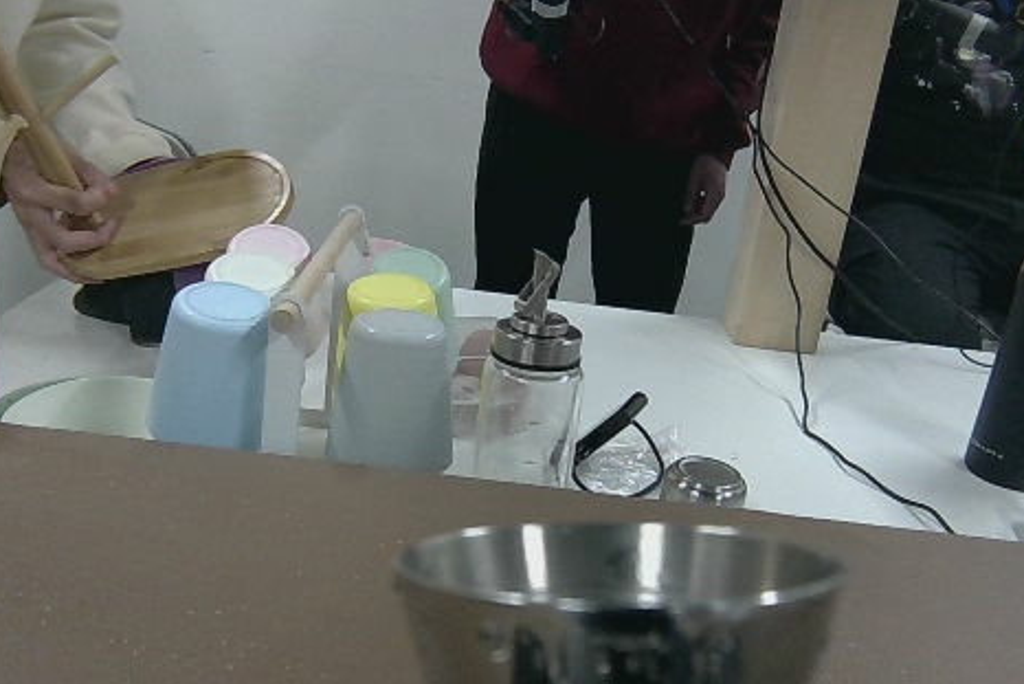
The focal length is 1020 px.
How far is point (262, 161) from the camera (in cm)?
81.3
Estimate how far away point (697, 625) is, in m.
0.211
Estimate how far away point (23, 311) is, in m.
0.960
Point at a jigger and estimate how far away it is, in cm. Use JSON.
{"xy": [618, 669], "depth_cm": 20.2}
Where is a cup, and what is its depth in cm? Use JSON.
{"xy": [209, 379], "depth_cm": 55.4}
